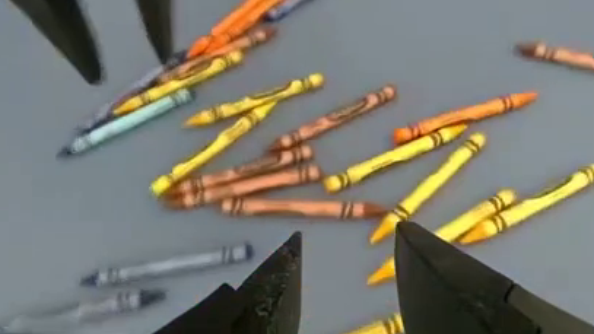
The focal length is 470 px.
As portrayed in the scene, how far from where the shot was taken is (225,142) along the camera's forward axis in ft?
0.938

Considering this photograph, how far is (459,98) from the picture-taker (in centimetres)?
29.6

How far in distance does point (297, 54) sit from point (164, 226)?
146 millimetres

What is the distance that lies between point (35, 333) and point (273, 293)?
221 millimetres

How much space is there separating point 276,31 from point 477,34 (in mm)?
140

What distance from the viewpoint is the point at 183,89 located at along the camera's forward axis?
31.0 centimetres

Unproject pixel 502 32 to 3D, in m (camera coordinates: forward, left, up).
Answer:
(0.322, -0.141, 0.092)

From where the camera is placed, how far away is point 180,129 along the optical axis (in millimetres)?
298

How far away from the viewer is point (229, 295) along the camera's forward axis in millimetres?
69

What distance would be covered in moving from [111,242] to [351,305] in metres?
0.135

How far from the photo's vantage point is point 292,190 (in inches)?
10.64

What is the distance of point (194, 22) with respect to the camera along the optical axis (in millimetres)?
347

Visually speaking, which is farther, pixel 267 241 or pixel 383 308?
pixel 267 241

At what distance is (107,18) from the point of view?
0.357 m

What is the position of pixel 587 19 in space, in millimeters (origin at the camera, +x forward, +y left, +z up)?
(324, -201, 102)

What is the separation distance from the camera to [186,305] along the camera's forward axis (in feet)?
0.790

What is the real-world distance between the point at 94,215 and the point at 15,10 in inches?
8.25

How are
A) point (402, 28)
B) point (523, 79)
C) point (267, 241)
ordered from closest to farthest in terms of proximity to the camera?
point (267, 241)
point (523, 79)
point (402, 28)

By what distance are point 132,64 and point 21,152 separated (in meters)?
0.092

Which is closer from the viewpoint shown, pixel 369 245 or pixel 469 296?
pixel 469 296

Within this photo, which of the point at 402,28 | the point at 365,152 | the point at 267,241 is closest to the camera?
the point at 267,241

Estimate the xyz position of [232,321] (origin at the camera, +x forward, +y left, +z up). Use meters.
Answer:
(0.061, 0.008, -0.020)
